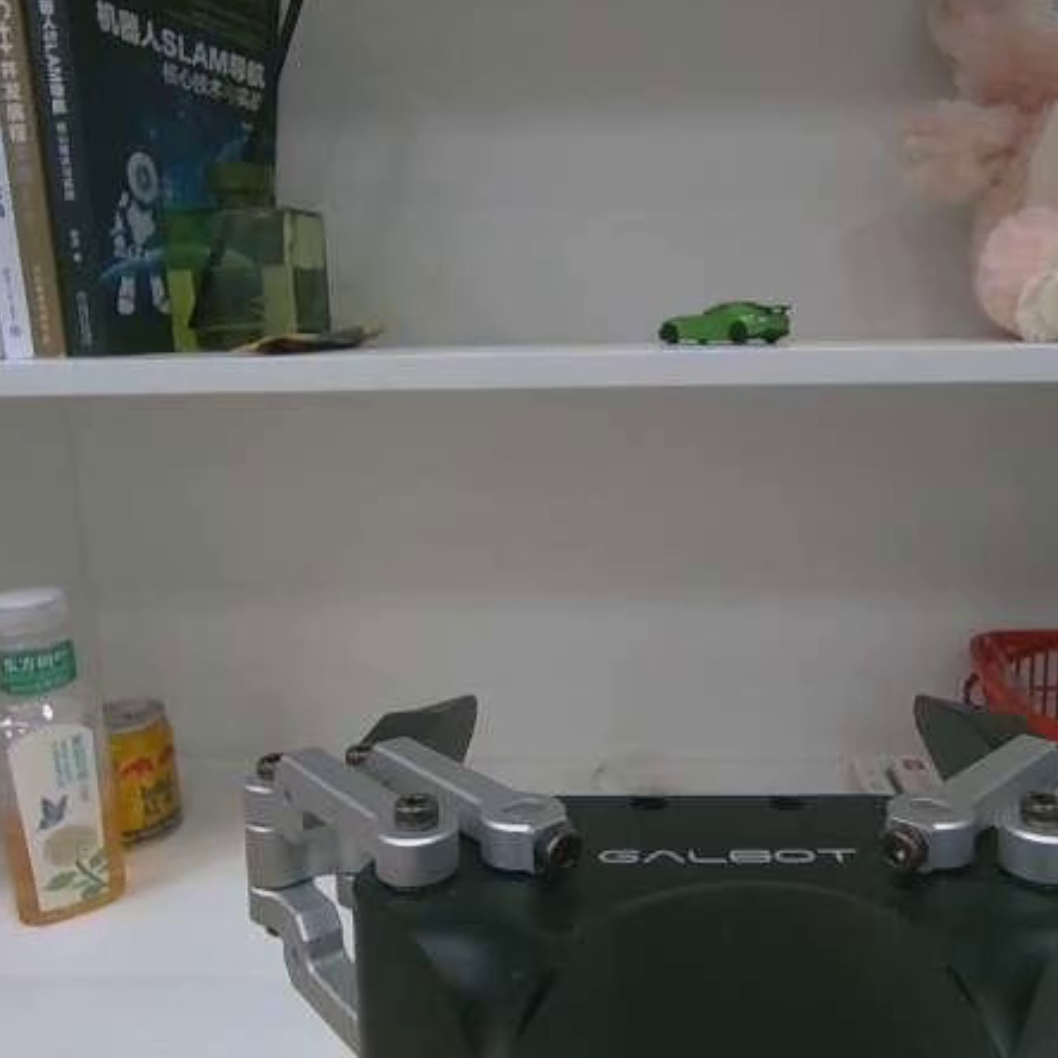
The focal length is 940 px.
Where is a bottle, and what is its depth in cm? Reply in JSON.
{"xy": [51, 761], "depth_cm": 55.7}
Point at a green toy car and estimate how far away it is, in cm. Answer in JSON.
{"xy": [737, 325], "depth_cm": 53.4}
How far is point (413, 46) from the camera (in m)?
0.68
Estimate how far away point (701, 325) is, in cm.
54.8
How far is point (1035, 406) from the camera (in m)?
0.70
